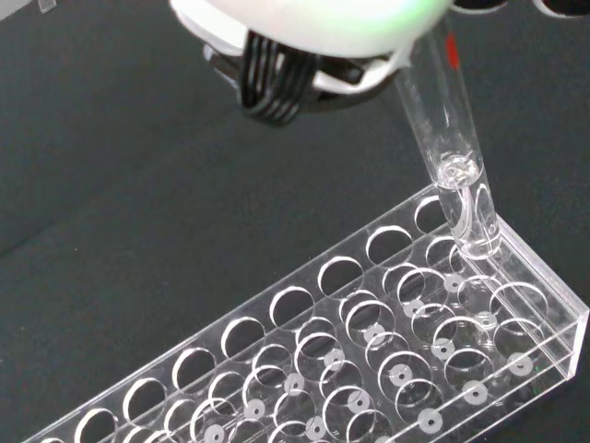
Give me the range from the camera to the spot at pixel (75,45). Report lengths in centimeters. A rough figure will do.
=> 53 cm.
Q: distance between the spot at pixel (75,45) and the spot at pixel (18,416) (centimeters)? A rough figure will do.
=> They're about 35 cm apart.
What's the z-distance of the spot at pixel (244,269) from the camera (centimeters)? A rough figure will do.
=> 34 cm or so.
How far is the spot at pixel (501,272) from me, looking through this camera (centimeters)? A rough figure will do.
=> That's 22 cm.
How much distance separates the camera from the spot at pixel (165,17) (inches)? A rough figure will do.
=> 20 in.
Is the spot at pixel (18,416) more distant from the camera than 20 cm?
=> Yep
